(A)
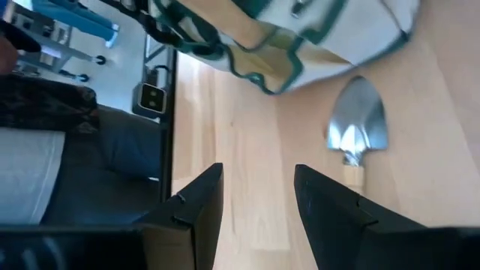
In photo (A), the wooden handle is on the right.
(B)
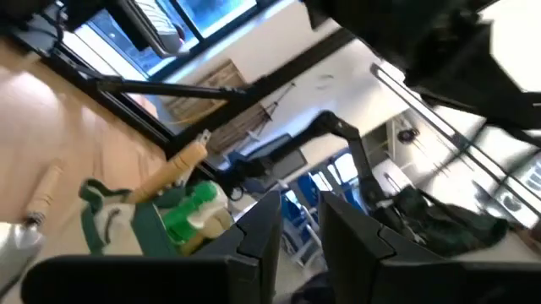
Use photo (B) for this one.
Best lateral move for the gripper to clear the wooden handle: right.
